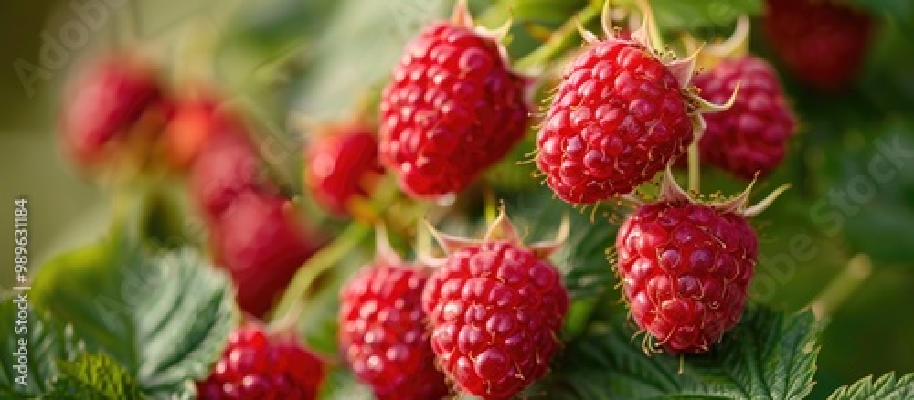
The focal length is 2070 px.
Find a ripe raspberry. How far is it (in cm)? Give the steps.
Pixel: (688, 267)
Edges: (664, 346), (706, 205)
Size in pixels = sqrt((706 - 664)^2 + (346 - 205)^2) = 147 px
Physical size: about 1.8 cm
Distance = focal length * physical size / size in pixels = 2070 * 1.8 / 147 = 25.3 cm
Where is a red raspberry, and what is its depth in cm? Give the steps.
Pixel: (450, 110)
Edges: (419, 196), (478, 33)
Size in pixels = sqrt((478 - 419)^2 + (196 - 33)^2) = 173 px
Physical size: about 2.3 cm
Distance = focal length * physical size / size in pixels = 2070 * 2.3 / 173 = 27.5 cm
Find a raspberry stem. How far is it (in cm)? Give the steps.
Pixel: (841, 287)
Edges: (814, 315), (869, 256)
Size in pixels = sqrt((869 - 814)^2 + (315 - 256)^2) = 81 px
Physical size: about 1.4 cm
Distance = focal length * physical size / size in pixels = 2070 * 1.4 / 81 = 35.8 cm
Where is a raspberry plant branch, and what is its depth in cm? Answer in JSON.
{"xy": [695, 163], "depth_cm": 26.7}
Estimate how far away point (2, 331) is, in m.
0.296
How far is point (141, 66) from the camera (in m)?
0.435
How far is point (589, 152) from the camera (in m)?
0.248
